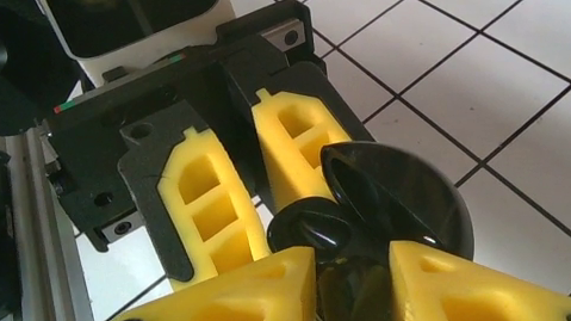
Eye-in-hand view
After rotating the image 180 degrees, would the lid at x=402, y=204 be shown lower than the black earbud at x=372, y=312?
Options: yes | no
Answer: yes
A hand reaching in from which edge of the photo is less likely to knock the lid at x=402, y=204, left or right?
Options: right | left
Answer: left
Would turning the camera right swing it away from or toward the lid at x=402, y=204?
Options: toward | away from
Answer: toward
